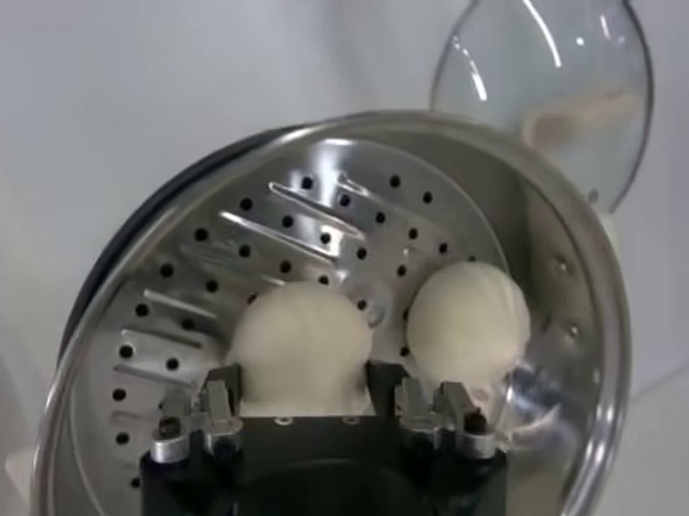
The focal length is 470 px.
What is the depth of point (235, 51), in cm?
36.8
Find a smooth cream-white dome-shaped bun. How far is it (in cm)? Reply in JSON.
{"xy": [470, 321], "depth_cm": 25.6}
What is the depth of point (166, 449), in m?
0.140
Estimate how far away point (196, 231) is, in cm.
23.4
